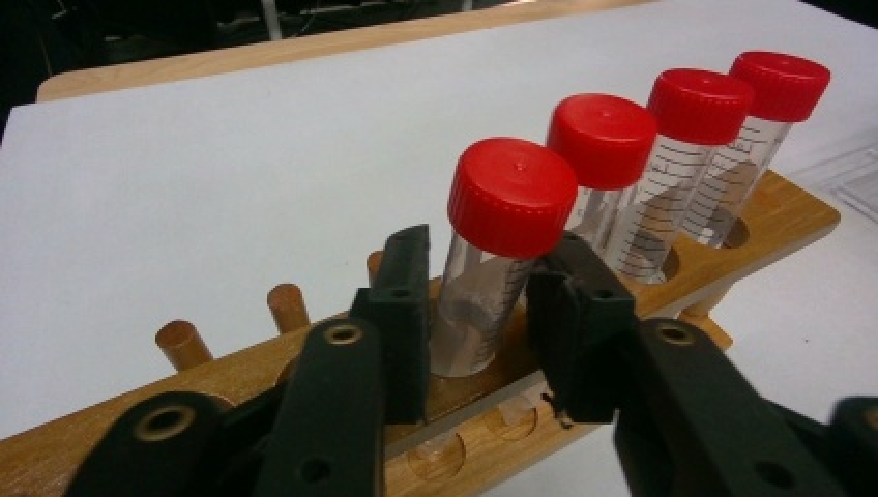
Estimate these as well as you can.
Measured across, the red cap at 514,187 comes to 16 mm.
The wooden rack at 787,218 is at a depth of 140 mm.
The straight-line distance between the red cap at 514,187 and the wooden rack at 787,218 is 127 mm.
